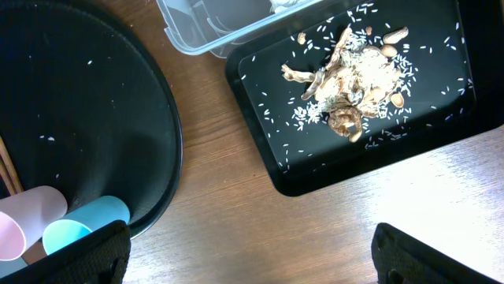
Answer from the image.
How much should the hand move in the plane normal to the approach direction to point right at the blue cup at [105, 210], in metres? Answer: left by 0.194 m; down by 0.153 m
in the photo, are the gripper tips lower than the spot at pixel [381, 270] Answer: no
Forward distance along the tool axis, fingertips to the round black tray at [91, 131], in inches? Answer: 10.0 in
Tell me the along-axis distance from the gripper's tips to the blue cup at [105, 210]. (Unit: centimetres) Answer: 19.9 cm
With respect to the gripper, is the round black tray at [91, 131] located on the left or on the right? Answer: left
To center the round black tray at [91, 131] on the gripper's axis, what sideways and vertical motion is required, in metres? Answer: left by 0.222 m; down by 0.062 m
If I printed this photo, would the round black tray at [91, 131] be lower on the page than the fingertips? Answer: no
